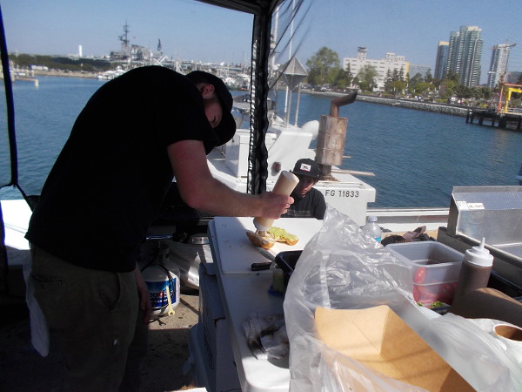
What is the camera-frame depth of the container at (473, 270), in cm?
103.9
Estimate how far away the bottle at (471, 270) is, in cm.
103.9
